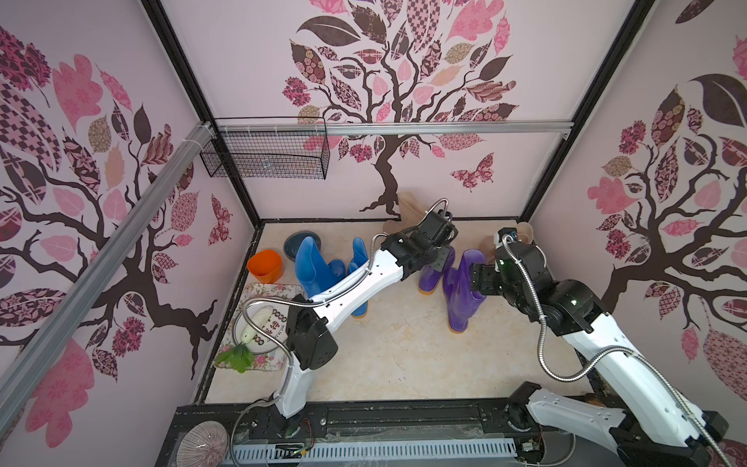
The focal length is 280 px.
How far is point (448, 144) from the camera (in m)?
1.030
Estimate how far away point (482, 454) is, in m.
0.708
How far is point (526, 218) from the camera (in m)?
1.248
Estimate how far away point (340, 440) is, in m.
0.725
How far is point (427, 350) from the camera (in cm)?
87.4
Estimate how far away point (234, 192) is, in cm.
109.6
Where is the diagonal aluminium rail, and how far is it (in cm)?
(173, 173), 72.5 cm
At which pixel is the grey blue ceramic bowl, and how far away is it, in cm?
(290, 243), 107.7 cm
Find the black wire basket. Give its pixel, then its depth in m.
(288, 156), 0.815 m
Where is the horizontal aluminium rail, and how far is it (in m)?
(249, 129), 0.925 m
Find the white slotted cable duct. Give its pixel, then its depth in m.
(243, 455), 0.708 m
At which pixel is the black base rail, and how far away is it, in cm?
(462, 418), 76.8 cm
